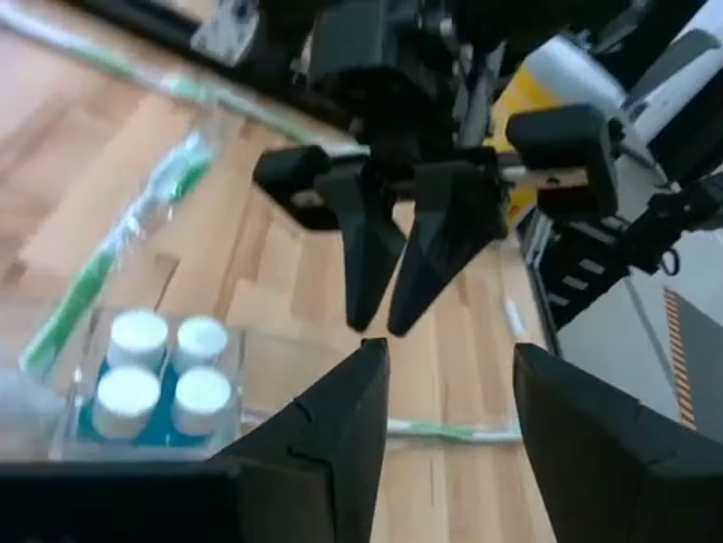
To center the white cap at x=127, y=391 on the tool axis, the gripper moves 123 millimetres to the left and 54 millimetres down.
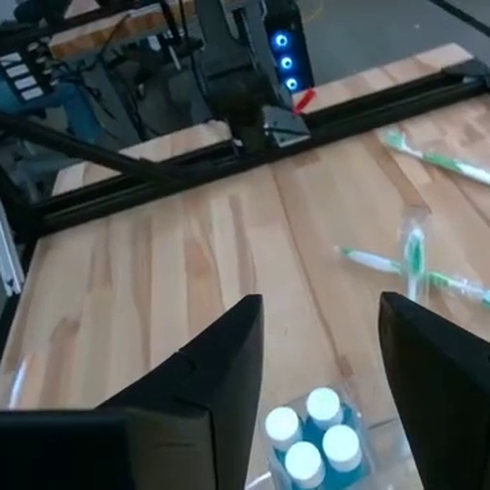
To center the white cap at x=342, y=449 on the tool axis, the gripper moves 22 millimetres to the right and 156 millimetres down.
